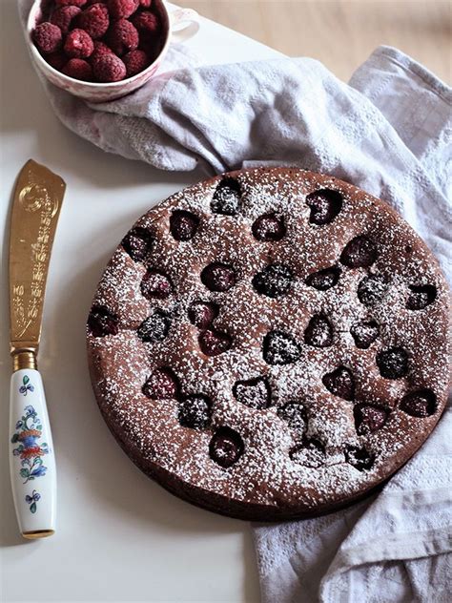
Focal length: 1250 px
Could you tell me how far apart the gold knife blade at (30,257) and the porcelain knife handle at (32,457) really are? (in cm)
14.9
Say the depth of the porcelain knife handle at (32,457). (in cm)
78.9
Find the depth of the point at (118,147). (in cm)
89.3
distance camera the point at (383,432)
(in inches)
31.2
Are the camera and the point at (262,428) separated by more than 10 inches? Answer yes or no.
Yes
